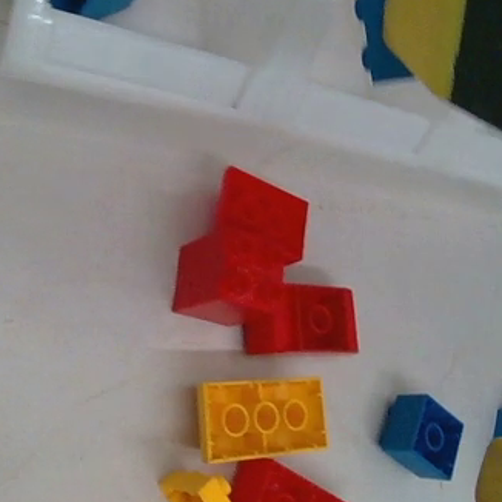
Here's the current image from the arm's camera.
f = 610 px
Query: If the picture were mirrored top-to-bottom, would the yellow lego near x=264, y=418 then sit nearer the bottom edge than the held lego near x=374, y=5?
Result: No
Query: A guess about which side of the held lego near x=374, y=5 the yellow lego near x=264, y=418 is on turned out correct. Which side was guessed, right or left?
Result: Left
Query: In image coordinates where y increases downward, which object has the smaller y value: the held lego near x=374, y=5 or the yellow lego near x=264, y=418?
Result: The held lego
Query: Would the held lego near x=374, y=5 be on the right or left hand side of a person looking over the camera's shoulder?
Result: Right
